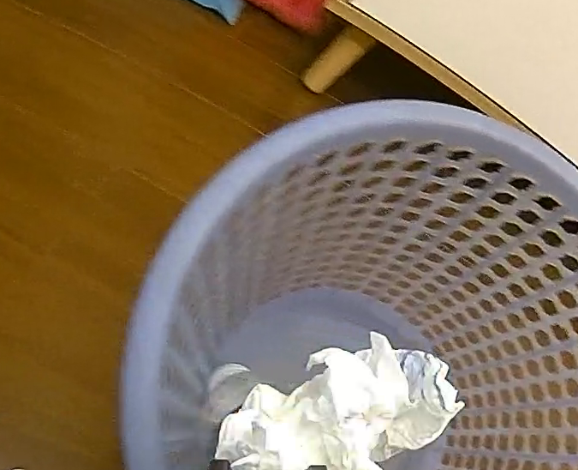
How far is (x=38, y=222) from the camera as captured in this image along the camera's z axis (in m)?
0.439

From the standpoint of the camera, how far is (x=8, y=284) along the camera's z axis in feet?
1.302

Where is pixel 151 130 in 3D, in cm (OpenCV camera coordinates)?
(-11.9, -9.3, 55.3)

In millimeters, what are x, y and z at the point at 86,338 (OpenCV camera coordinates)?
(-132, 65, 399)

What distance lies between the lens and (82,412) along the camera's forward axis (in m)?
0.367

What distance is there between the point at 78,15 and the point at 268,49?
22.7cm

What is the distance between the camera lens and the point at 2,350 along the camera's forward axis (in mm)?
366

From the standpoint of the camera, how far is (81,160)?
0.494m

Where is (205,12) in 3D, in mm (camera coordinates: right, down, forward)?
(-97, -266, 728)

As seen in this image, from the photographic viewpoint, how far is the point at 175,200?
515 millimetres

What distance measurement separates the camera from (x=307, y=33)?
803 mm

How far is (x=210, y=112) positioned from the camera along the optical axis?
1.995 feet

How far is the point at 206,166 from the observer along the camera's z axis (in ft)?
1.826
